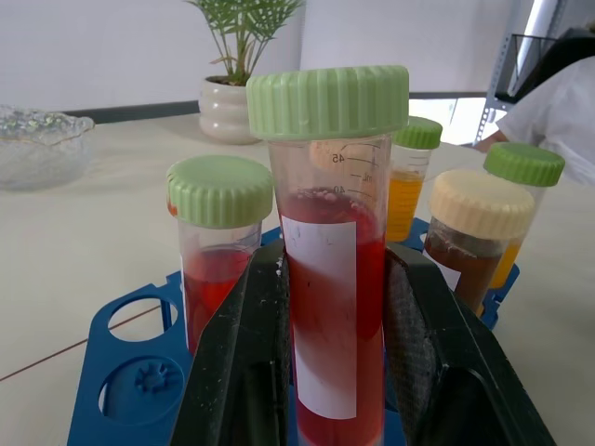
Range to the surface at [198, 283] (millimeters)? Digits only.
128
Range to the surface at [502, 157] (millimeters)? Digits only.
182
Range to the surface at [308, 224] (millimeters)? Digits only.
76
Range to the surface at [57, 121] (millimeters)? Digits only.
410
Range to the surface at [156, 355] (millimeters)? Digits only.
138
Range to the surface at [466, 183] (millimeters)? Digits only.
136
